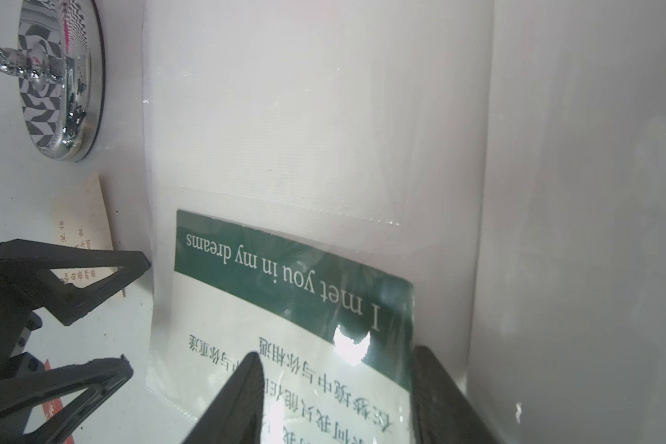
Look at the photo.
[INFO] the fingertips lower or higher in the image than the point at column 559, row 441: higher
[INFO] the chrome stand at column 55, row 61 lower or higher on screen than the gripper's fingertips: higher
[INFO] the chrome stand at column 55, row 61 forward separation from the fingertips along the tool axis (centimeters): 22.2
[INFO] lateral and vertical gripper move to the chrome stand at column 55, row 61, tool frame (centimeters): left by 22.6, up by 5.9
